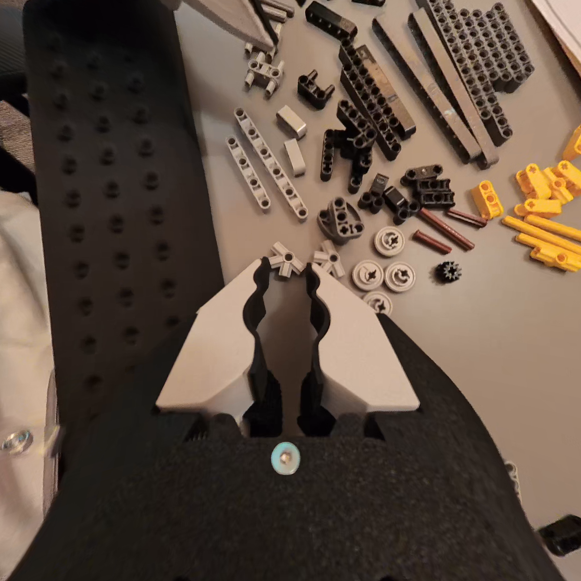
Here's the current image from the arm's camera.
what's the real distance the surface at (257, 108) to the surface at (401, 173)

108 mm.

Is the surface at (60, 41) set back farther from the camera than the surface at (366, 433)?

Yes.

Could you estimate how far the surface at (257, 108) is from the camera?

169 mm.

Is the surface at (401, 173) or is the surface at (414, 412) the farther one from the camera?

The surface at (401, 173).

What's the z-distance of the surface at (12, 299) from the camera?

153 mm.

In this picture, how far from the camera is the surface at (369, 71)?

160 mm.

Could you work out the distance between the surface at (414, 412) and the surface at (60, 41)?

277 mm.

